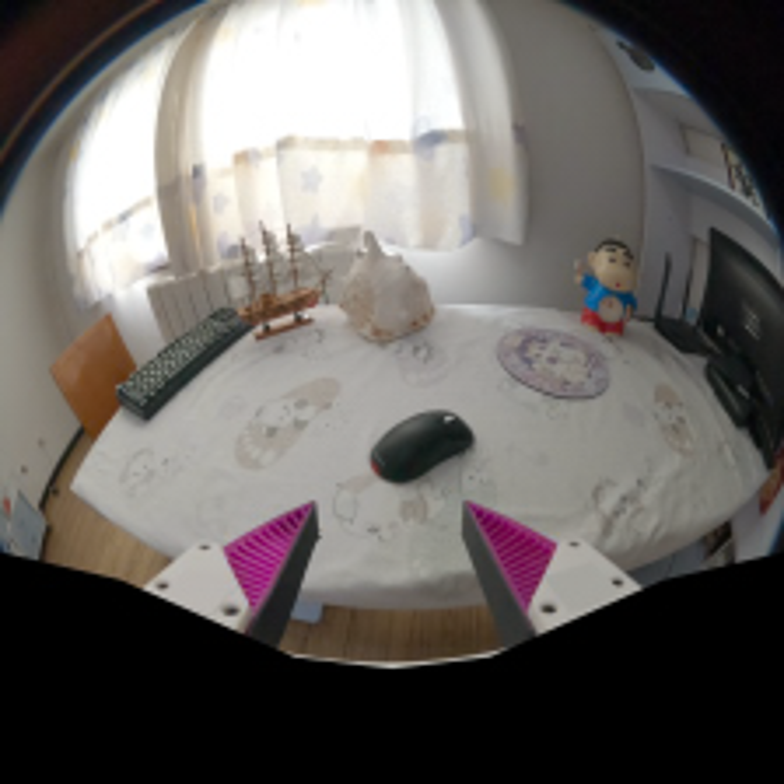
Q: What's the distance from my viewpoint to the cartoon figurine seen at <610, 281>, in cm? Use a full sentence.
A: The camera sees the cartoon figurine seen at <610, 281> at a depth of 48.5 cm.
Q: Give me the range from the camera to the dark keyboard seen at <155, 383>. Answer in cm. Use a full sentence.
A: From where the picture was taken, the dark keyboard seen at <155, 383> is about 42.3 cm away.
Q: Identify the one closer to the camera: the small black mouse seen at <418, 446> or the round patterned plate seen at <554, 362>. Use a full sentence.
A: Of the round patterned plate seen at <554, 362> and the small black mouse seen at <418, 446>, the one nearer the lens is the small black mouse.
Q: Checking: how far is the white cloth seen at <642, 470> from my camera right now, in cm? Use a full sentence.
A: The estimated depth of the white cloth seen at <642, 470> from the camera is 29.4 cm.
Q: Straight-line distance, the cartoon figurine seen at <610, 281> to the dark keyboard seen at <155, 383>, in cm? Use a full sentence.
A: The distance of the cartoon figurine seen at <610, 281> from the dark keyboard seen at <155, 383> is about 90.5 cm.
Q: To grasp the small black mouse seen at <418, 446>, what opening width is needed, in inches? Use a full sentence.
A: In reality, the small black mouse seen at <418, 446> is 2.5 in wide.
